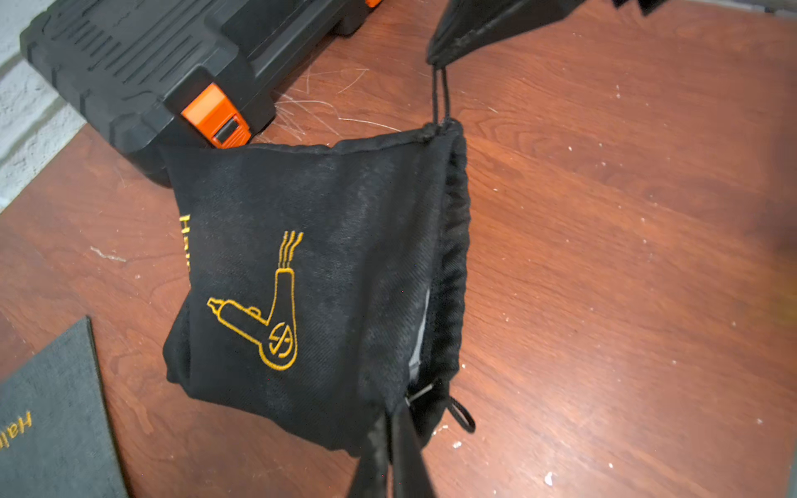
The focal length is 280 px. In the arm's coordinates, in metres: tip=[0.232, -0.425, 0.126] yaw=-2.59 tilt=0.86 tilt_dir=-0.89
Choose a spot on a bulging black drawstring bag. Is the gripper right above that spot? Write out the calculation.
Bulging black drawstring bag: pixel (267, 338)
Going straight down, the gripper lands at: (417, 394)
Error right in the image ≈ -0.085 m
Error up in the image ≈ 0.031 m
Image right, in the arm's axes = (cos(yaw), sin(yaw)) = (cos(-2.59), sin(-2.59)) = (-0.852, -0.524)
Image up, in the arm's axes = (-sin(yaw), cos(yaw)) = (0.524, -0.852)
Move = error right × image right + error up × image up = -0.085 × (-0.852, -0.524) + 0.031 × (0.524, -0.852) = (0.089, 0.018) m
Target = tip + move = (0.232, -0.425) + (0.089, 0.018) = (0.321, -0.407) m
Length of the move = √(0.089² + 0.018²) = 0.091 m
Lined up (within 0.02 m)? 0.091 ≥ 0.02, so no
